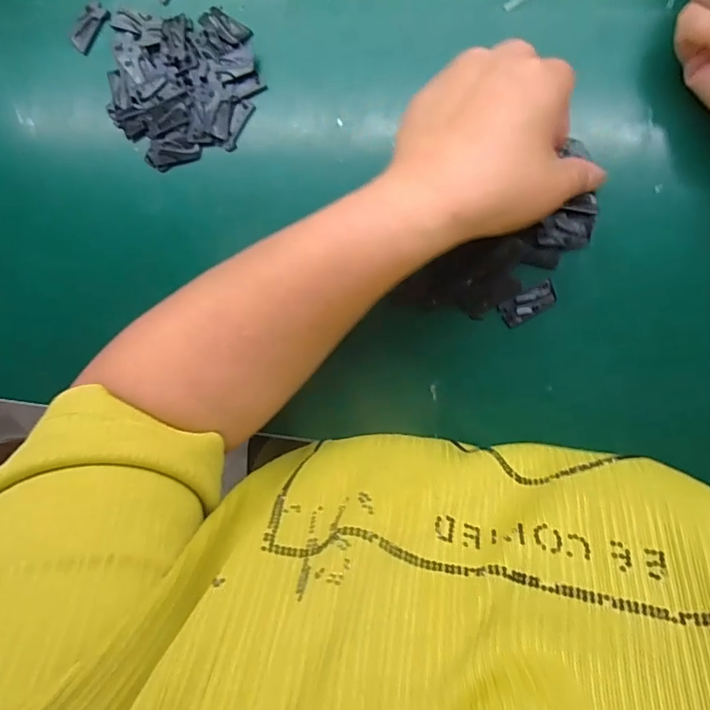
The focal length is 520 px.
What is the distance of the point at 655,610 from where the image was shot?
20.0 cm

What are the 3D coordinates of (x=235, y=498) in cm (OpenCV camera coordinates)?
(-6.2, 7.3, 26.8)

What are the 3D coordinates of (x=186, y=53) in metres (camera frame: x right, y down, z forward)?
(-0.111, -0.198, 0.329)

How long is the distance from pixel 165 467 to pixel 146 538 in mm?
36

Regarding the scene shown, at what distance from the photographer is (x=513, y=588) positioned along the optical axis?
0.671ft

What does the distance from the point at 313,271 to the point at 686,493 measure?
7.49 inches

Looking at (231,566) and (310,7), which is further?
(310,7)

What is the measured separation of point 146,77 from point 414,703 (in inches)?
14.54

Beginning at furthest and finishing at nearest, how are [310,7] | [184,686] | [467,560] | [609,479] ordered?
[310,7]
[609,479]
[467,560]
[184,686]

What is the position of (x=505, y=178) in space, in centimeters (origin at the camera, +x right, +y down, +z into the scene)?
(7.0, -8.3, 24.6)

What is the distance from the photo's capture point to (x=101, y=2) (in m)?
0.341

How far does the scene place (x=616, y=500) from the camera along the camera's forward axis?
22.8 cm

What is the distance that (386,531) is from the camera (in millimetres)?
208

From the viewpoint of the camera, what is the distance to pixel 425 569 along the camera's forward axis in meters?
0.207

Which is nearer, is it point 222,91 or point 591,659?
point 591,659

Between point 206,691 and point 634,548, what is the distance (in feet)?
0.538

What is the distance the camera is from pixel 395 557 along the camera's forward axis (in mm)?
205

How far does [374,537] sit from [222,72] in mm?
298

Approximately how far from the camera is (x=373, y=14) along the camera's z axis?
1.066 ft

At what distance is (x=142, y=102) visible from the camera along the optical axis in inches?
13.17

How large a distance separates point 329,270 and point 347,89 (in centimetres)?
15.6

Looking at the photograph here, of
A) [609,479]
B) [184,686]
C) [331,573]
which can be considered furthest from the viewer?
[609,479]

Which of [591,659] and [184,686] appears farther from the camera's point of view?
[591,659]
